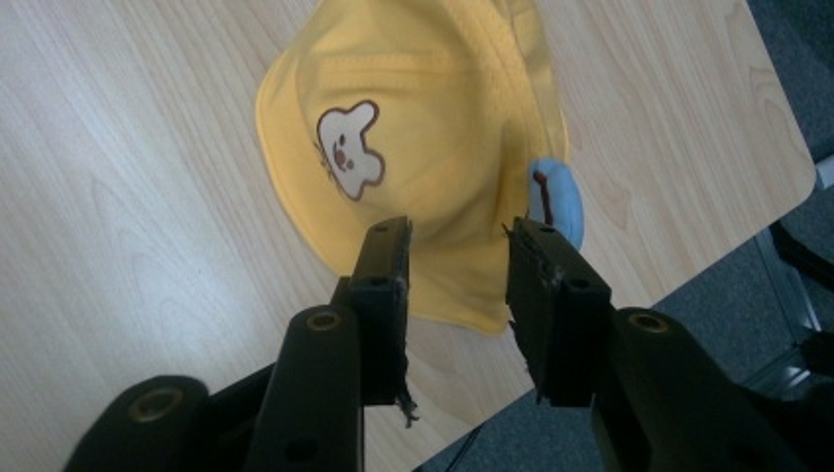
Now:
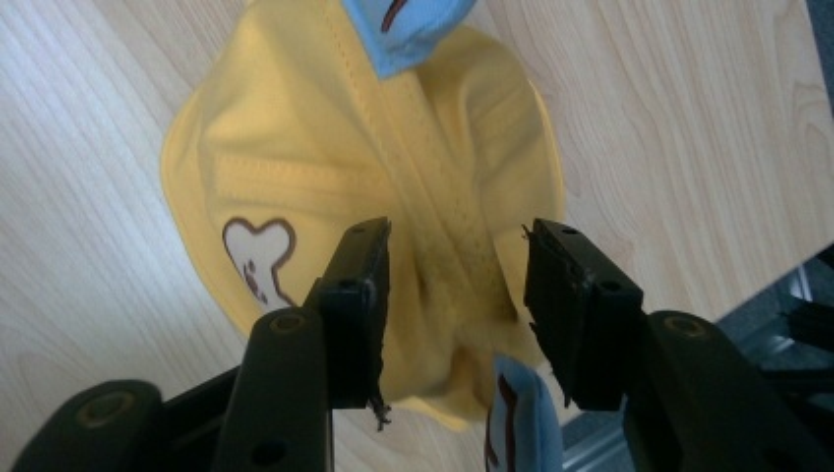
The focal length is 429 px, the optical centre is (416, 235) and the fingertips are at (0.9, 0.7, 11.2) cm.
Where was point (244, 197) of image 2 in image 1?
[341, 85]
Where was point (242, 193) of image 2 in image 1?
[340, 83]
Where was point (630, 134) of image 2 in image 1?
[618, 101]
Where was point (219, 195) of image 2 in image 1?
[320, 89]
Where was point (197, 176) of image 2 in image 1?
[294, 95]
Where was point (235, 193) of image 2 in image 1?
[333, 85]
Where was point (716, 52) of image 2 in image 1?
[682, 41]
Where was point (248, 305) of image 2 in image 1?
[325, 213]
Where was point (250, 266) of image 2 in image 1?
[341, 141]
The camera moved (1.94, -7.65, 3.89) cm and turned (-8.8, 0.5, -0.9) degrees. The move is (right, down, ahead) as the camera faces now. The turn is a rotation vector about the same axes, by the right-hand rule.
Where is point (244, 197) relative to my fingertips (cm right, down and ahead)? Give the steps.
In image 1: (341, 85)
Lens distortion: small
Without the rotation = (341, 85) rotated by (8.8, -0.5, 0.9) degrees = (335, 5)
Disparity in y = 5 − 197 = -192 px
Pixels from centre = 5 − 235 = -230 px
Depth = (focal length × move down − pixels from centre × move ahead) ÷ disparity = (429 × (-7.65) − (-230) × 3.89) ÷ (-192) = (-3281.85 − (-894.7)) ÷ (-192) = -2387.15 ÷ (-192) = 12.4 cm
Right of the camera = (x − centre x) × depth ÷ focal length = (244 − 416) × 12.4 ÷ 429 = -5.0 cm
Down from the camera = (y − centre y) × depth ÷ focal length = (197 − 235) × 12.4 ÷ 429 = -1.1 cm
From the fingertips = (right, down, depth) − fingertips = (-5.0, -1.1, 12.4) − (0.9, 0.7, 11.2) = (-5.9, -1.8, 1.2) cm
Between the fingers? no
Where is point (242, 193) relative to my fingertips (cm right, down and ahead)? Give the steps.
In image 1: (340, 83)
Lens distortion: small
Without the rotation = (340, 83) rotated by (8.8, -0.5, 0.9) degrees = (334, 2)
Disparity in y = 2 − 193 = -191 px
Pixels from centre = 2 − 235 = -233 px
Depth = (focal length × move down − pixels from centre × move ahead) ÷ disparity = (429 × (-7.65) − (-233) × 3.89) ÷ (-191) = (-3281.85 − (-906.37)) ÷ (-191) = -2375.48 ÷ (-191) = 12.4 cm
Right of the camera = (x − centre x) × depth ÷ focal length = (242 − 416) × 12.4 ÷ 429 = -5.0 cm
Down from the camera = (y − centre y) × depth ÷ focal length = (193 − 235) × 12.4 ÷ 429 = -1.2 cm
From the fingertips = (right, down, depth) − fingertips = (-5.0, -1.2, 12.4) − (0.9, 0.7, 11.2) = (-5.9, -1.9, 1.2) cm
Between the fingers? no
